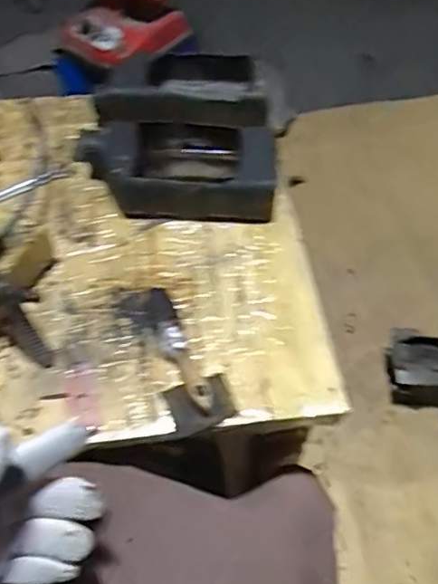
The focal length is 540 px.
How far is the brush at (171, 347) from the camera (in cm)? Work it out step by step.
Opposite edges: (118, 295), (209, 406)
Real span parallel to the image plane ≈ 13.8 cm
Span in pixels = √((209 - 118)² + (406 - 295)²) = 144 px
Distance from the camera = focal length · real span / span in pixels = 540 · 13.8 / 144 = 51.8 cm
